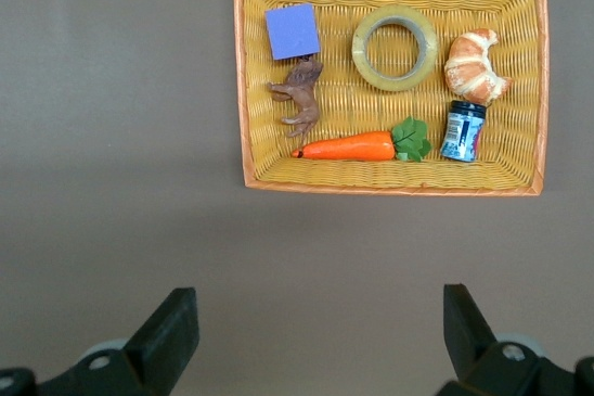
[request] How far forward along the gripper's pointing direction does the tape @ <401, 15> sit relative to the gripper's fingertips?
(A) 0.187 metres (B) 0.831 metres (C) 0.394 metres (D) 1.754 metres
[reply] C
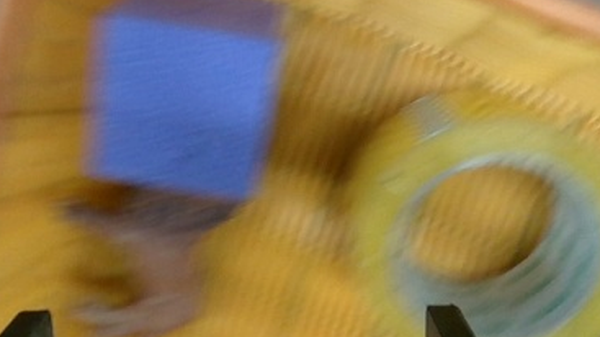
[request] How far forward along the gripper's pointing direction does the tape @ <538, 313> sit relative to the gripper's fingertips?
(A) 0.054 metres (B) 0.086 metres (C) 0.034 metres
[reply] B
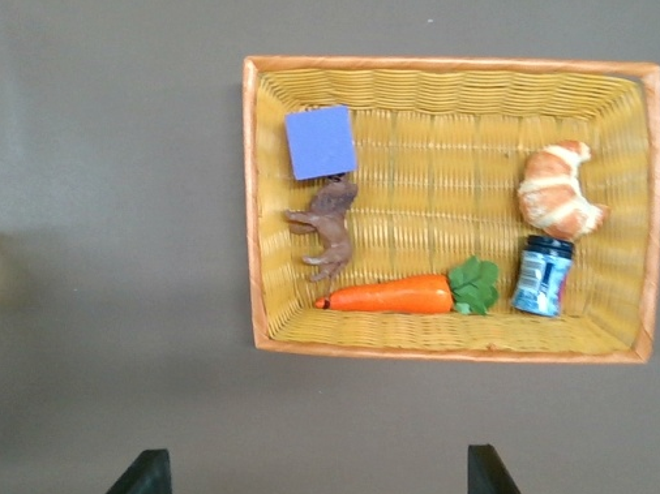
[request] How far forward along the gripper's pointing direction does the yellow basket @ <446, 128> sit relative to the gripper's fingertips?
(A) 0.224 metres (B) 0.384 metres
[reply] B
